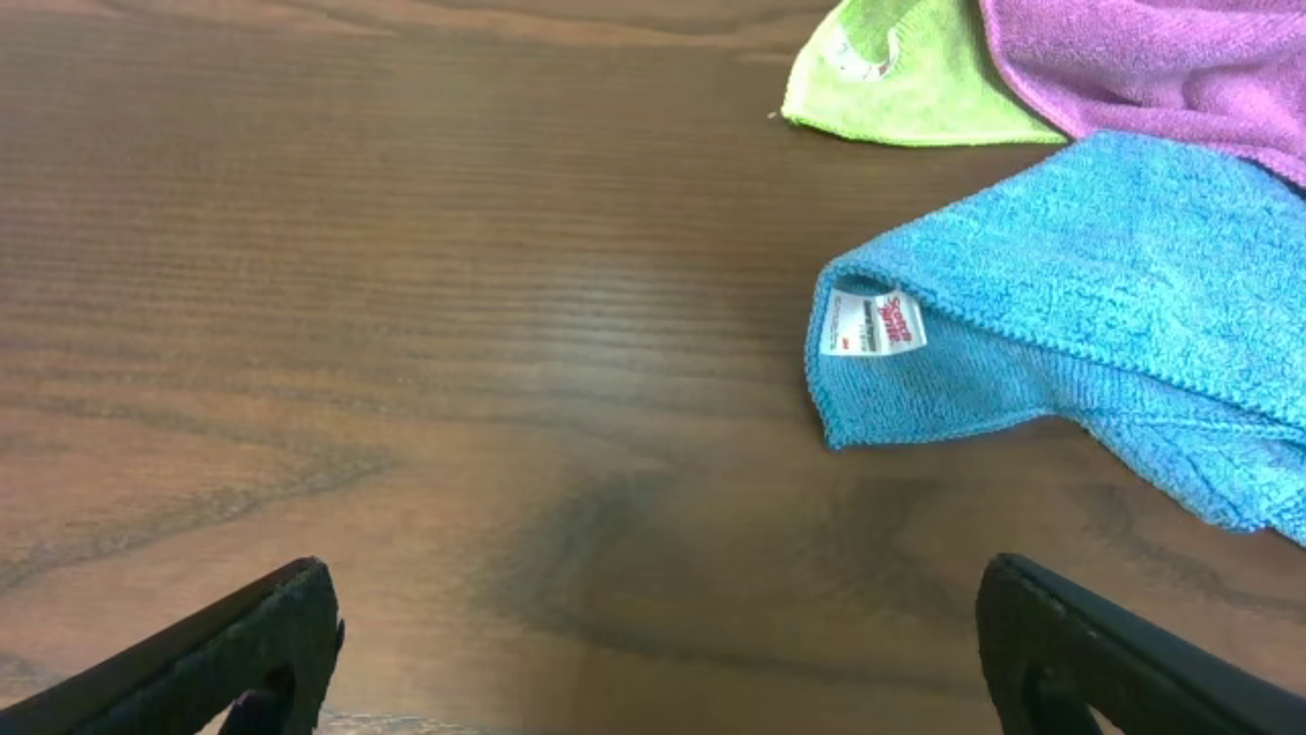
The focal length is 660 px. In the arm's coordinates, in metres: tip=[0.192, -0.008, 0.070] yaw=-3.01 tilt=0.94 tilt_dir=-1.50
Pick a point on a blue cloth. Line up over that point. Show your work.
Blue cloth: pixel (1104, 282)
Where the gripper would land: (623, 662)
Error right in the picture ≈ 0.141 m
Error up in the picture ≈ 0.102 m
Picture right, in the arm's axes = (cos(yaw), sin(yaw)) = (cos(-3.01), sin(-3.01)) = (-0.991, -0.131)
Picture up, in the arm's axes = (-sin(yaw), cos(yaw)) = (0.131, -0.991)
Move = error right * picture right + error up * picture up = 0.141 * (-0.991, -0.131) + 0.102 * (0.131, -0.991) = (-0.126, -0.120) m
Goal = tip + move = (0.192, -0.008) + (-0.126, -0.120) = (0.066, -0.128) m
Distance to move = sqrt((-0.126)^2 + (-0.120)^2) = 0.174 m
Already lined up (within 0.02 m)? 0.174 >= 0.02, so no
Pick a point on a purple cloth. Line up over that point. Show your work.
Purple cloth: pixel (1180, 70)
Where the gripper would land: (623, 662)
Error right in the picture ≈ 0.192 m
Error up in the picture ≈ 0.190 m
Picture right, in the arm's axes = (cos(yaw), sin(yaw)) = (cos(-3.01), sin(-3.01)) = (-0.991, -0.131)
Picture up, in the arm's axes = (-sin(yaw), cos(yaw)) = (0.131, -0.991)
Move = error right * picture right + error up * picture up = 0.192 * (-0.991, -0.131) + 0.190 * (0.131, -0.991) = (-0.165, -0.213) m
Goal = tip + move = (0.192, -0.008) + (-0.165, -0.213) = (0.027, -0.221) m
Distance to move = sqrt((-0.165)^2 + (-0.213)^2) = 0.269 m
Already lined up (within 0.02 m)? 0.269 >= 0.02, so no
